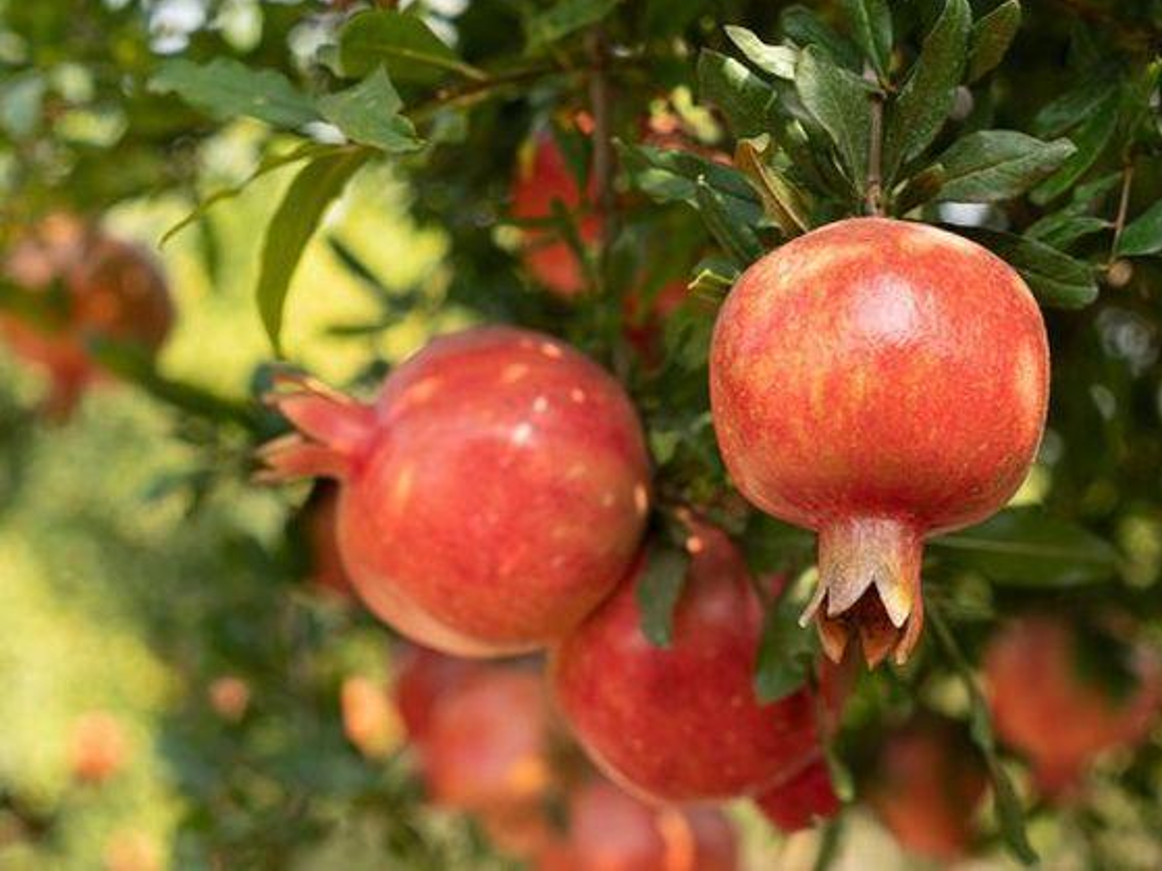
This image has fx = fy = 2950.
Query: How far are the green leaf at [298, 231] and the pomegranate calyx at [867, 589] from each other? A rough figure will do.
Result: 244 millimeters
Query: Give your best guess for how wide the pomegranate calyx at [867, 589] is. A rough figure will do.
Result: 23 millimeters
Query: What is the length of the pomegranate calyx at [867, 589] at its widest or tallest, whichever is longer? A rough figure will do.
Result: 34 millimeters
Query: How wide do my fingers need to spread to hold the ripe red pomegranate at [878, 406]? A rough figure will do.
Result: 77 millimeters
